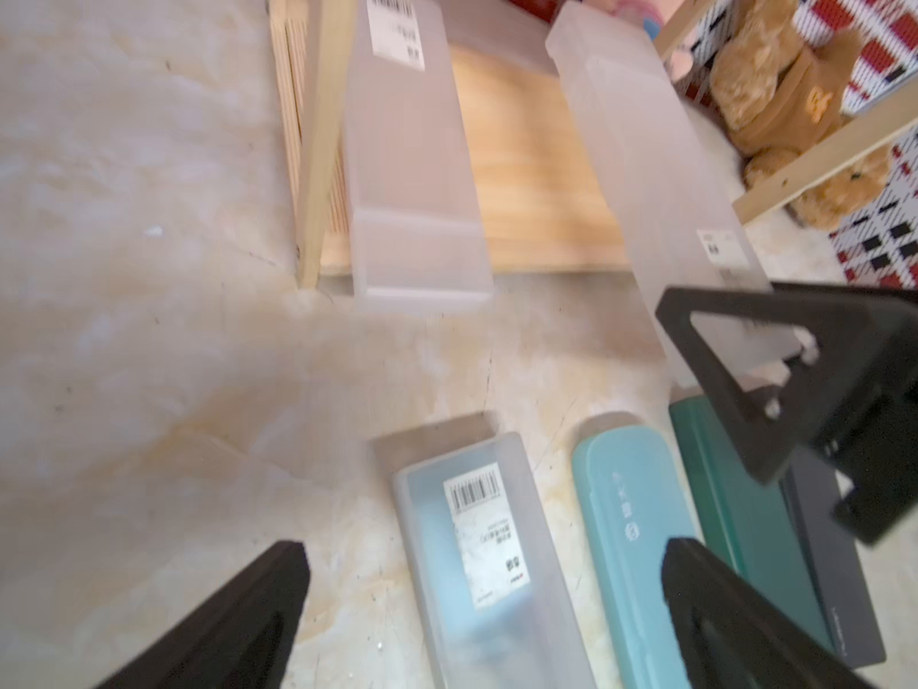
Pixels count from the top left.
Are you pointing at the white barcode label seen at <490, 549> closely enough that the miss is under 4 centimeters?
no

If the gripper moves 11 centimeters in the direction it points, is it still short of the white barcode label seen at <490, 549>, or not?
no

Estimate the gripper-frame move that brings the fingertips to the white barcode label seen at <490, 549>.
0.4 centimeters right, 8.2 centimeters down, 6.3 centimeters forward

